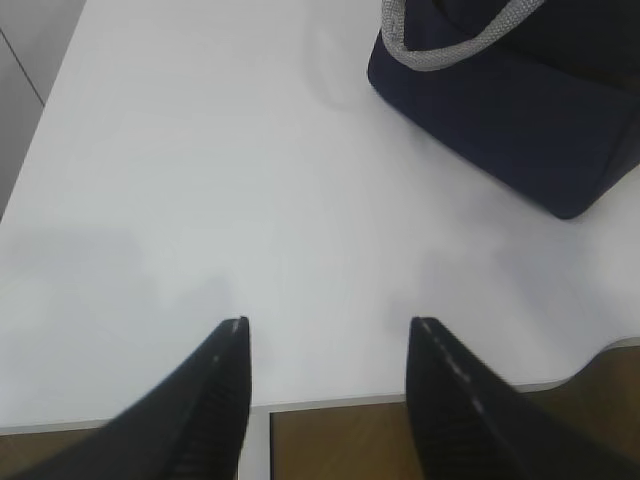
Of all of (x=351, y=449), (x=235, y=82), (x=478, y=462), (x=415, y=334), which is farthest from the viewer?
(x=235, y=82)

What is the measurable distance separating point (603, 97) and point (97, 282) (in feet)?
1.137

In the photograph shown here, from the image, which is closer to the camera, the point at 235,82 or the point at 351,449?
the point at 351,449

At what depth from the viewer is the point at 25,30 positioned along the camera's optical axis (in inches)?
27.09

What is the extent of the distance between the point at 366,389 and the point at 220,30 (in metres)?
0.407

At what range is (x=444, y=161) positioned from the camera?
0.419 metres

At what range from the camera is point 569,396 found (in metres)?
0.304

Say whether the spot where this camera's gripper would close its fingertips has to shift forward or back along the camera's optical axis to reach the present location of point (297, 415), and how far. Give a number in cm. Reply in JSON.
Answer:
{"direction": "forward", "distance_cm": 17.4}

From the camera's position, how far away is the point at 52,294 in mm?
331

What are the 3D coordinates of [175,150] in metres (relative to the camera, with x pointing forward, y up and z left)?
(0.417, 0.062, 0.122)

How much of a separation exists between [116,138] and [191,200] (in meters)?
0.100

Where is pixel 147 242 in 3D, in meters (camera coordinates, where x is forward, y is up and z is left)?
(0.359, -0.014, 0.125)

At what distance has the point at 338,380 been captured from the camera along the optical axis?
0.300 m

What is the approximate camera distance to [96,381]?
0.295m

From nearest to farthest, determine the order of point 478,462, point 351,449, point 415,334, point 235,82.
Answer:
point 478,462, point 415,334, point 351,449, point 235,82

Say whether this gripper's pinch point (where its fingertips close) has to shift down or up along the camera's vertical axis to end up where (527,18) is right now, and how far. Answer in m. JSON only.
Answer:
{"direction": "up", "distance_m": 0.156}

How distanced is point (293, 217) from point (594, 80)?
0.713 ft

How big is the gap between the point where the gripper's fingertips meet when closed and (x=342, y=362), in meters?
0.195

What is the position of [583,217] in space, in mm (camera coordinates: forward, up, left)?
(385, 5, -204)

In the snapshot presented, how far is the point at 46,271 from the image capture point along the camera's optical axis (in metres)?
0.342

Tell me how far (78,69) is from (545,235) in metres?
0.445

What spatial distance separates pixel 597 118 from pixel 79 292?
0.355 metres

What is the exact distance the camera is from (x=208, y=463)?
0.273ft

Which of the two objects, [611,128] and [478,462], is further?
[611,128]

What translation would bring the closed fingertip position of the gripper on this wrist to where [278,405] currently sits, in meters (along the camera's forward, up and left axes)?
(0.171, -0.076, 0.027)

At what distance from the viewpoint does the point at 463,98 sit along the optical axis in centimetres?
37.2
